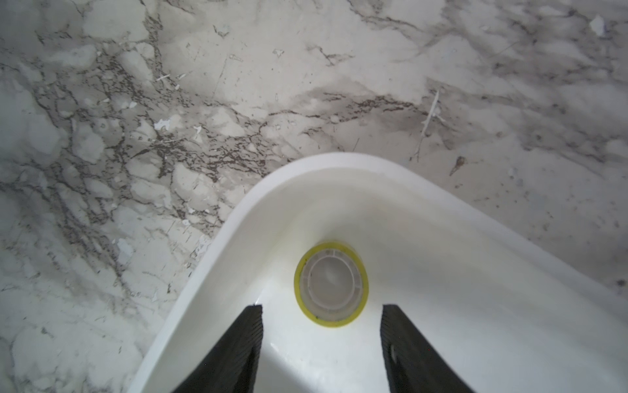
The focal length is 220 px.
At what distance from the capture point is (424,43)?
14.4 centimetres

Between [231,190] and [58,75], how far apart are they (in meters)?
0.167

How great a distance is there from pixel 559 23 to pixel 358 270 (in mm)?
189

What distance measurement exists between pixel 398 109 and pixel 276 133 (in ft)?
0.270

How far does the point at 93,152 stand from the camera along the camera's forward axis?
0.538 feet

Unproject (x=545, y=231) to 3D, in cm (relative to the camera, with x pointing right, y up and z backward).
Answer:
(13.6, -2.0, -13.0)

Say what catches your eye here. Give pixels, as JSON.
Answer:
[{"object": "transparent tape", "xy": [331, 285]}, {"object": "storage box", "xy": [238, 210]}]

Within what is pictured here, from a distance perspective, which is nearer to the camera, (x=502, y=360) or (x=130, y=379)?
(x=502, y=360)

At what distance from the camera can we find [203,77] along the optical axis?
0.522 feet

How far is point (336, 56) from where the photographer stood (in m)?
0.150

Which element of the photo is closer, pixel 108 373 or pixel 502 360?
pixel 502 360

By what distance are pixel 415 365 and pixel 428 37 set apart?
170 mm

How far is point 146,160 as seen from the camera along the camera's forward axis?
0.159 meters

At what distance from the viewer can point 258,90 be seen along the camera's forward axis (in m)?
0.154

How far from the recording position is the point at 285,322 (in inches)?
5.45

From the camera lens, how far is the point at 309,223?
5.66 inches

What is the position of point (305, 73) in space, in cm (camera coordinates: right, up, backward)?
(-0.7, 7.8, -15.2)

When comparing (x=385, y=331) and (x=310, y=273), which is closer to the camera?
(x=385, y=331)
